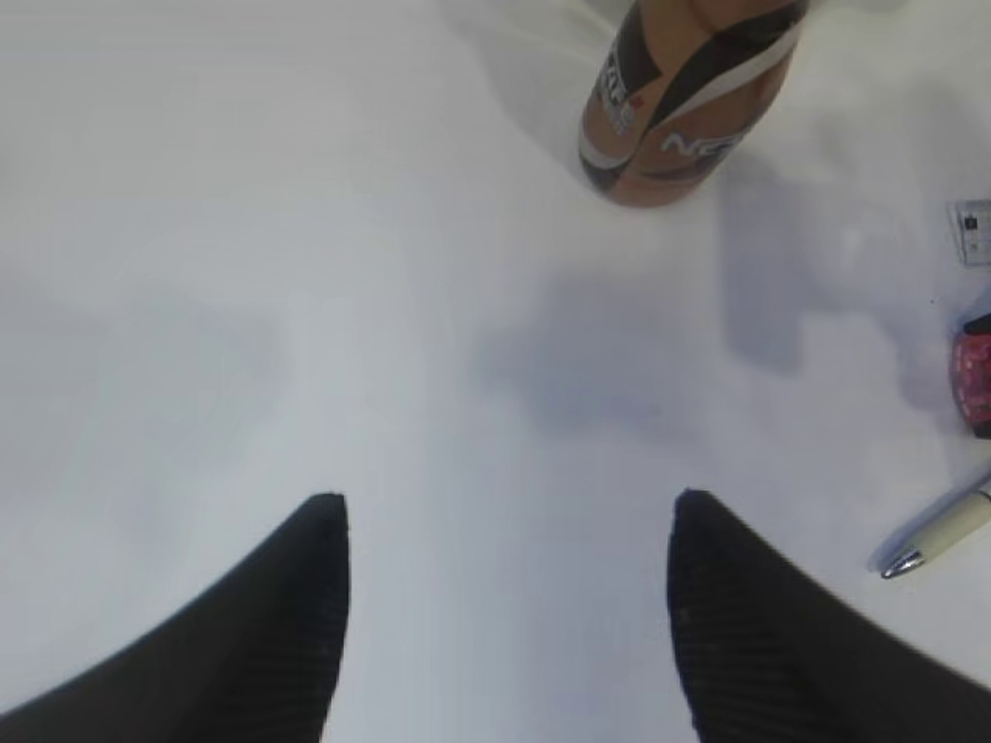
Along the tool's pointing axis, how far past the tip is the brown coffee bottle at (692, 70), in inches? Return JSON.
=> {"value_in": 5.8}
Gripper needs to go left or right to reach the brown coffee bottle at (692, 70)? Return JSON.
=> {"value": "right"}
